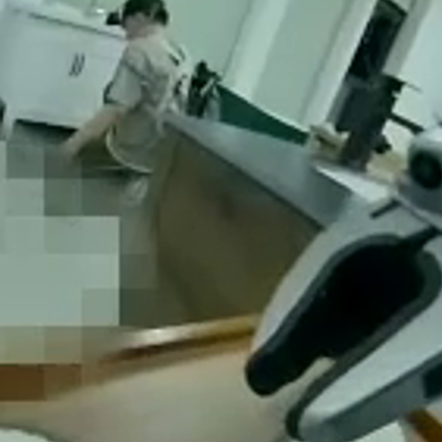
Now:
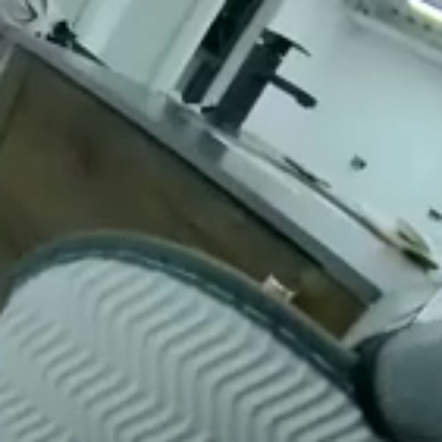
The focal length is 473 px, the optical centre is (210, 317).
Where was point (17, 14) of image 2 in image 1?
[165, 65]
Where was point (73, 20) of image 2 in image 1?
[222, 68]
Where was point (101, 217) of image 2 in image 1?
[242, 255]
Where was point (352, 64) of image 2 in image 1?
out of view
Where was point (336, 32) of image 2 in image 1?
out of view
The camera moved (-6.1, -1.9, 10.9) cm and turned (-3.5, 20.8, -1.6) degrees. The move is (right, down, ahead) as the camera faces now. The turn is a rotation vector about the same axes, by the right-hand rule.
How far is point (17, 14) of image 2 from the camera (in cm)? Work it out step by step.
Same point in image 1: (165, 65)
Lens distortion: too large to triangulate
Depth by eye ≈ 146.6 cm
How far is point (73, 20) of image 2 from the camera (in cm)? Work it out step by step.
Same point in image 1: (222, 68)
Lens distortion: too large to triangulate
Depth by eye ≈ 300.0 cm
